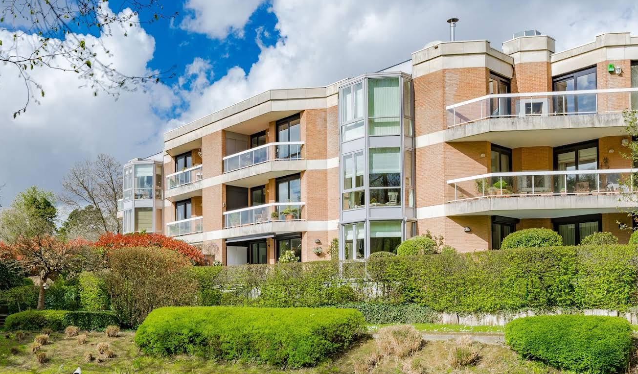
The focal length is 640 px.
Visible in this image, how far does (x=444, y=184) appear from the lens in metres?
24.7

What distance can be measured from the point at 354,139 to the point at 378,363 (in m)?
13.1

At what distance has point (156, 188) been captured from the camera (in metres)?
43.6

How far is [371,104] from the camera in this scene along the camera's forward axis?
26280mm

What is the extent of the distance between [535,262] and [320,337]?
6032mm

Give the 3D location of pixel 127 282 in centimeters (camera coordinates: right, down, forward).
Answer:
(-648, 324, 2170)

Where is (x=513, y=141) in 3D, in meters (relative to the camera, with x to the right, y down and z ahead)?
(7.67, -1.78, 25.07)

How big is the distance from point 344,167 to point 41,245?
12.2 meters

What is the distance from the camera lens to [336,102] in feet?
95.4

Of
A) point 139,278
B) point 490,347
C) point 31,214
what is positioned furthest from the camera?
point 31,214

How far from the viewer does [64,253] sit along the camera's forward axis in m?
24.3

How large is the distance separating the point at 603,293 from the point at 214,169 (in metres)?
22.8

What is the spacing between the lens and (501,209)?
22697 millimetres

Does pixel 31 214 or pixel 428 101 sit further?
pixel 31 214

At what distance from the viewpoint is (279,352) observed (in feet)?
52.6

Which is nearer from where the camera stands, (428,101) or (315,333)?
(315,333)

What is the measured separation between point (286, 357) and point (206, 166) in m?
20.7

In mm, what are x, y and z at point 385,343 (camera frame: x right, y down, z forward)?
(1622, 3810, 15465)

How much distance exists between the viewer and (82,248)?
85.1 feet

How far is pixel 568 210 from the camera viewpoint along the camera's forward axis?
2316 cm

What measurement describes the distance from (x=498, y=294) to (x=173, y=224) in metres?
24.4

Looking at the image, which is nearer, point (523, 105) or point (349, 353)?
point (349, 353)

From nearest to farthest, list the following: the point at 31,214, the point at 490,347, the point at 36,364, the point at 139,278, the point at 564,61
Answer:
the point at 490,347, the point at 36,364, the point at 139,278, the point at 564,61, the point at 31,214
